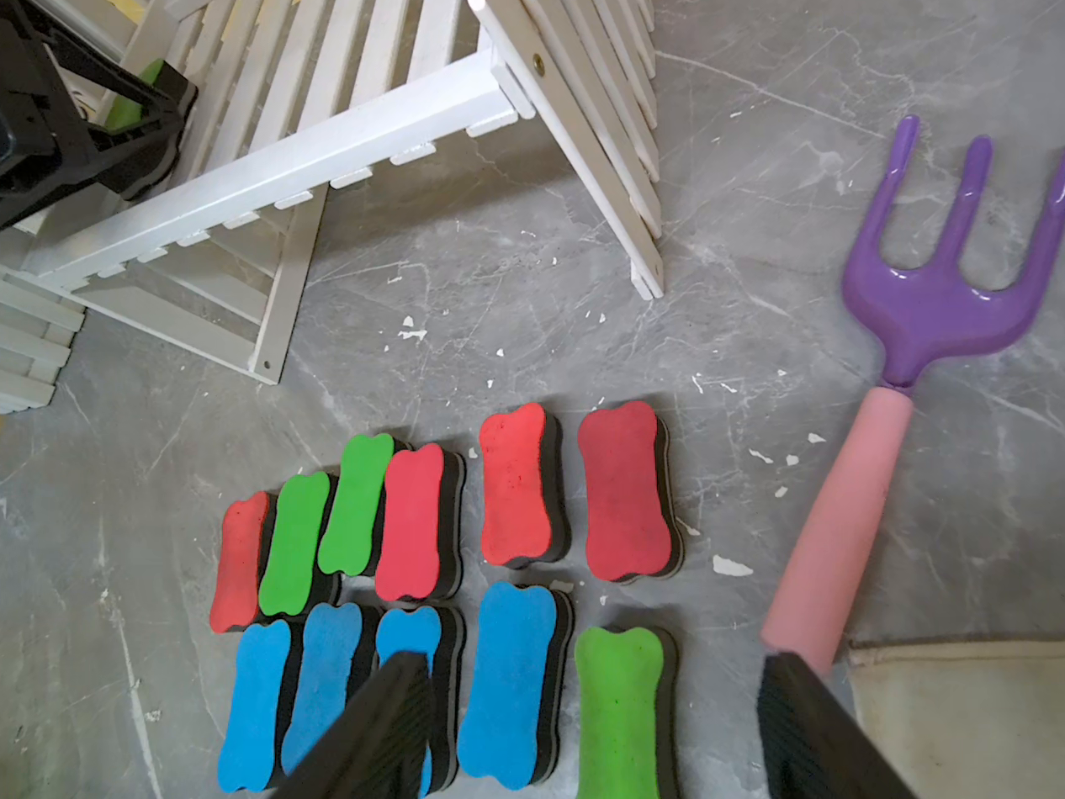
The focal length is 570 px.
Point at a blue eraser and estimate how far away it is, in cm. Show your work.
Position in the image: (524, 623)
Opposite edges: (472, 682), (560, 692)
Span in the image = sqrt((560 - 472)**2 + (692 - 682)**2) = 89 px
Real span ~ 3.8 cm
Depth = focal length * real span / span in the image = 570 * 3.8 / 89 = 24.3 cm
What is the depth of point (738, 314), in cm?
27.5
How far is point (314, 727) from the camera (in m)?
0.266
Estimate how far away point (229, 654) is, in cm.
32.6
